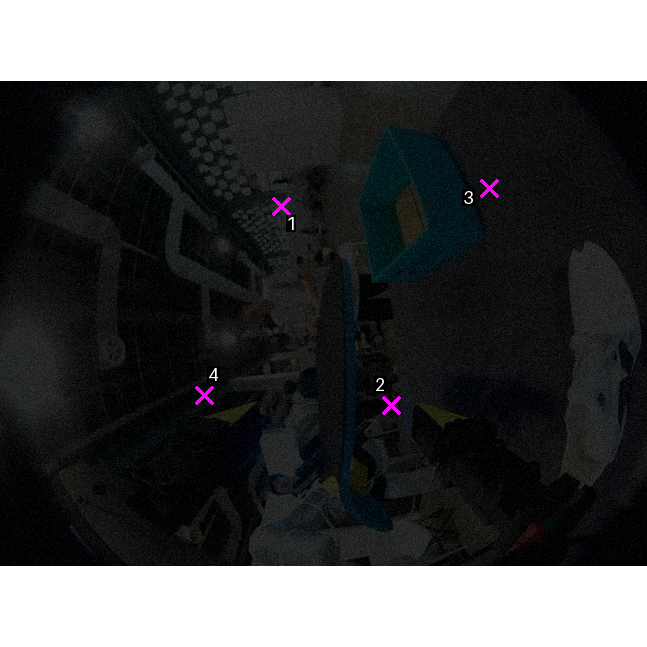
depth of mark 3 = 0.8 feet.
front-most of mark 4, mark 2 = Mark 2.
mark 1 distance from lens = 19.1 feet.
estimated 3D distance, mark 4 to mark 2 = 15.5 feet.
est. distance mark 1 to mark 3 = 22.9 feet.
